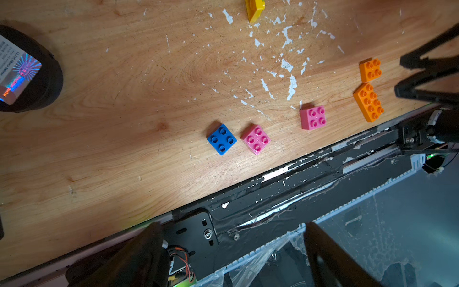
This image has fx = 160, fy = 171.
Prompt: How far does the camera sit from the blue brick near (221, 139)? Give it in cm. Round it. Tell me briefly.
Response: 23 cm from the camera.

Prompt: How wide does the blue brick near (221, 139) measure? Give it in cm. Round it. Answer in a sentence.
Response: I'd estimate 3 cm.

